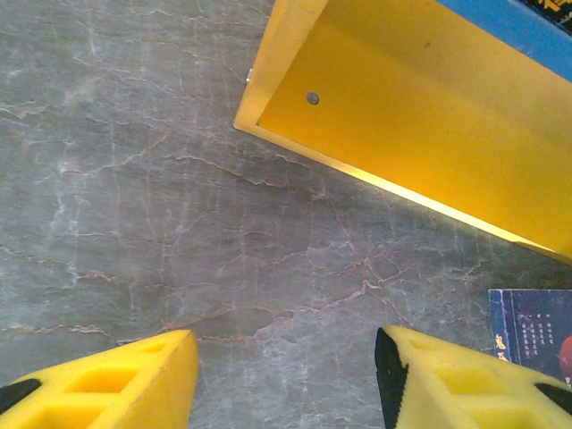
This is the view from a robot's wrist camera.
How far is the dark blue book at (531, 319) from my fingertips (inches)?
Around 9.8 inches.
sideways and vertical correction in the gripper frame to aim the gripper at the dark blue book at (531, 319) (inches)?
7.1 inches to the right and 4.3 inches down.
